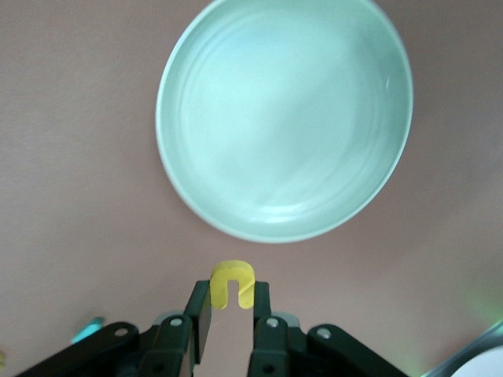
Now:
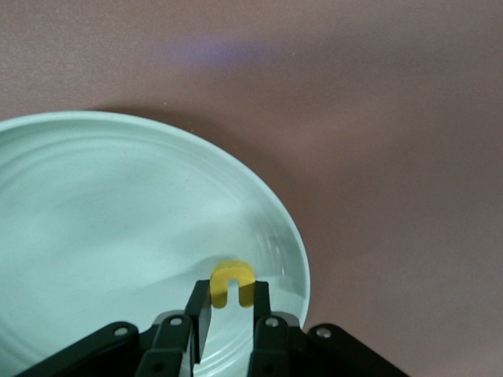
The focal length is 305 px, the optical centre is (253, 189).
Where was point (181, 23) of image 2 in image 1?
out of view
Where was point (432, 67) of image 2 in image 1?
out of view
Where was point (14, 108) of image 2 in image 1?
[186, 21]
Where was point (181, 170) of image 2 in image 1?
[296, 17]
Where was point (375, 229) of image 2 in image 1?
[436, 15]
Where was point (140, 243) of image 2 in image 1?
[284, 87]
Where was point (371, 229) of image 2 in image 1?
[433, 16]
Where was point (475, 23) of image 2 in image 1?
out of view
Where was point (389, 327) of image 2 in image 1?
[475, 97]
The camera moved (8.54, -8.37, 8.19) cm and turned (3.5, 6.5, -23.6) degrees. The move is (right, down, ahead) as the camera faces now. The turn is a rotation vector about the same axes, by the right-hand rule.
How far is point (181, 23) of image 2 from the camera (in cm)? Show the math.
In image 1: out of view, so can't triangulate
Depth ≈ 13.1 cm
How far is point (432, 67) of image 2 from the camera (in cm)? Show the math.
In image 1: out of view, so can't triangulate
Depth ≈ 15.1 cm
